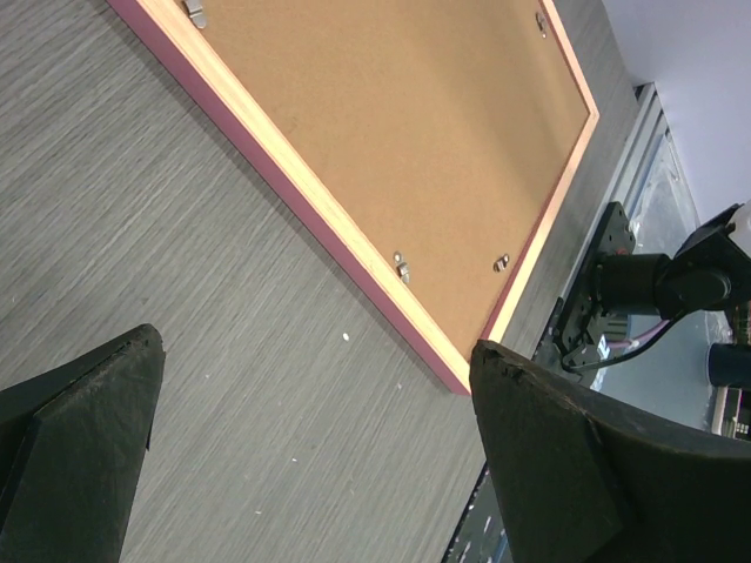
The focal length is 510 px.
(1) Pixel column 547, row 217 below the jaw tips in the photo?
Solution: No.
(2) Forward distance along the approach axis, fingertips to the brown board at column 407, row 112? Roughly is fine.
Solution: 9 inches.
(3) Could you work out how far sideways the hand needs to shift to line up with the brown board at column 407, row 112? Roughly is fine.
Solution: 2 inches right.
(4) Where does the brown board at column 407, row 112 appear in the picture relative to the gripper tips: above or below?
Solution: Above.
